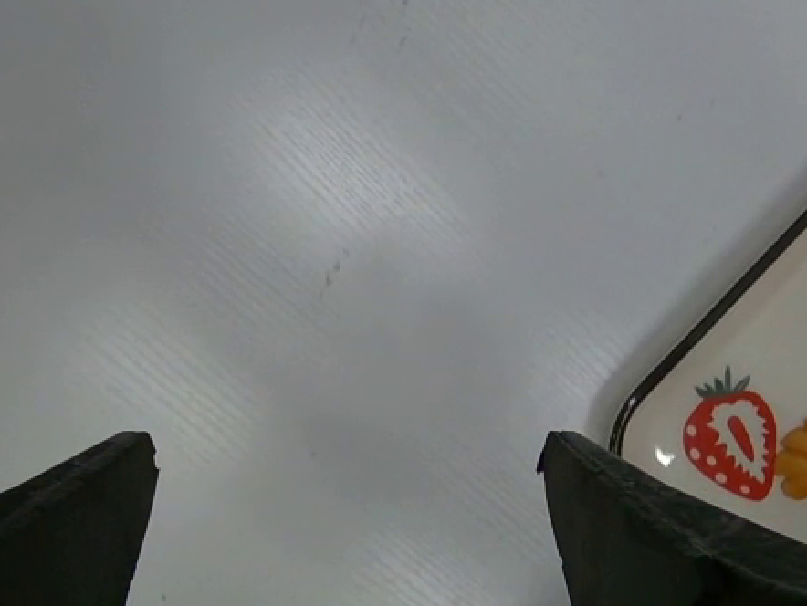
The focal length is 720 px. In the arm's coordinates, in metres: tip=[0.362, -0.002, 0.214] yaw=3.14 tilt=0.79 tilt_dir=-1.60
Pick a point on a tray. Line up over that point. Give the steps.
Tray: pixel (798, 411)
Where the gripper would land: (355, 358)
Error right in the picture ≈ 0.218 m
Error up in the picture ≈ -0.028 m
Picture right, in the arm's axes = (cos(yaw), sin(yaw)) = (cos(3.14), sin(3.14)) = (-1.000, 0.002)
Picture up, in the arm's axes = (-sin(yaw), cos(yaw)) = (-0.002, -1.000)
Move = error right · picture right + error up · picture up = 0.218 · (-1.000, 0.002) + (-0.028) · (-0.002, -1.000) = (-0.218, 0.028) m
New position = tip + move = (0.362, -0.002) + (-0.218, 0.028) = (0.144, 0.026) m
Distance to move = √((-0.218)² + 0.028²) = 0.220 m
Lined up before moving (within 0.02 m)? 0.220 ≥ 0.02, so no
